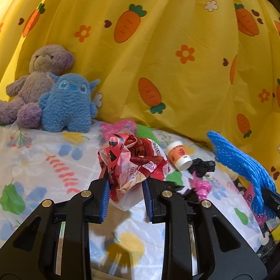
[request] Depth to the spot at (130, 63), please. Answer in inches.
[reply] 14.0
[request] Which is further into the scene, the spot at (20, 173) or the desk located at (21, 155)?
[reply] desk located at (21, 155)
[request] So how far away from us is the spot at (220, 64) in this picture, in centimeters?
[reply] 35.8
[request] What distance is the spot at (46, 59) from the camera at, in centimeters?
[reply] 32.2
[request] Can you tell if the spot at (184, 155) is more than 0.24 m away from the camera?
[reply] Yes.
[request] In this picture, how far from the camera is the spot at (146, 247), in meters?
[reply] 0.170
